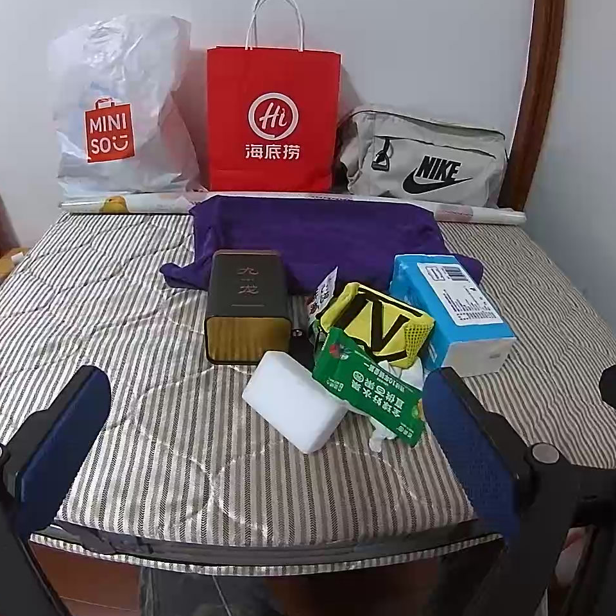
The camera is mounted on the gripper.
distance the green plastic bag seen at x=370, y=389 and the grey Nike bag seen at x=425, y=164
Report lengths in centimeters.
Looks like 50.2 centimeters.
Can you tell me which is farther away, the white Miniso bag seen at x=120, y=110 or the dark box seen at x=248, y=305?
I think the white Miniso bag.
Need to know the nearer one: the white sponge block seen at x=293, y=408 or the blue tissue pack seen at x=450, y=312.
I'd say the white sponge block.
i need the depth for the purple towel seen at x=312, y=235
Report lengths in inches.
I'd say 23.8 inches.
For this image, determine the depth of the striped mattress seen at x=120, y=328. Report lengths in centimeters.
About 41.5 centimeters from the camera.
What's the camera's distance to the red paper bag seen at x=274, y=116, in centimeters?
Somewhere near 64.5 centimeters.
